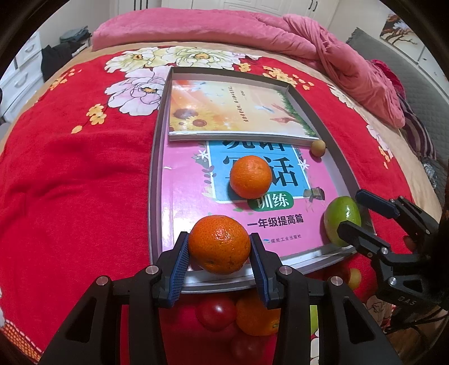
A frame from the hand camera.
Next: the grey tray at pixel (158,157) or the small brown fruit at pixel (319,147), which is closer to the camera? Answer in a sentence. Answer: In this photo, of the grey tray at pixel (158,157) and the small brown fruit at pixel (319,147), the one closer to the camera is the grey tray.
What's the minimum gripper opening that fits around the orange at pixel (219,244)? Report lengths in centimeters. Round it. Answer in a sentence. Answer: A grasp on the orange at pixel (219,244) requires a jaw opening of about 4cm.
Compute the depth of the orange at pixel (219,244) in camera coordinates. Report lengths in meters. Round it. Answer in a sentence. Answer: The orange at pixel (219,244) lies at roughly 0.10m from the camera.
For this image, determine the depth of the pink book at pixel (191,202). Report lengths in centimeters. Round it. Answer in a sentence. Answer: The estimated depth of the pink book at pixel (191,202) from the camera is 15cm.
